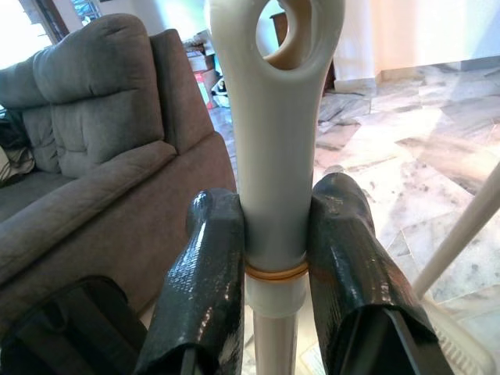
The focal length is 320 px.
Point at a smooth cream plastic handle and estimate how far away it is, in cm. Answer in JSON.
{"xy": [275, 90], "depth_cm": 6.5}
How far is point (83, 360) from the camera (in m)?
0.78
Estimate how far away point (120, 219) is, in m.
0.90
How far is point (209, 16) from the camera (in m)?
0.06
